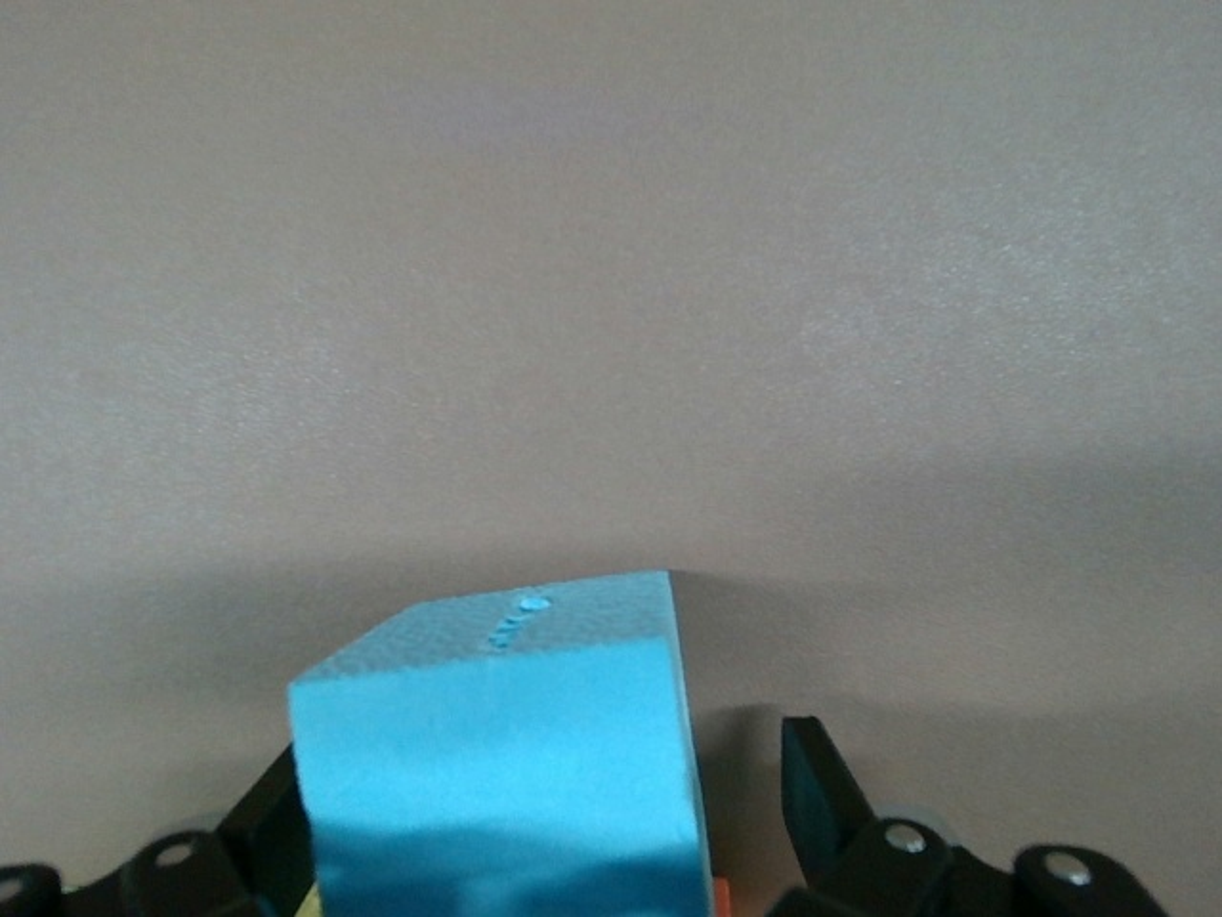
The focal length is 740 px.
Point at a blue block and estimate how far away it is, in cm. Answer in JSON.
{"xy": [493, 753], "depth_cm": 9.8}
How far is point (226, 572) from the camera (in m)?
0.17
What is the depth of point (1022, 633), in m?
0.16
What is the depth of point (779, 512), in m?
0.16
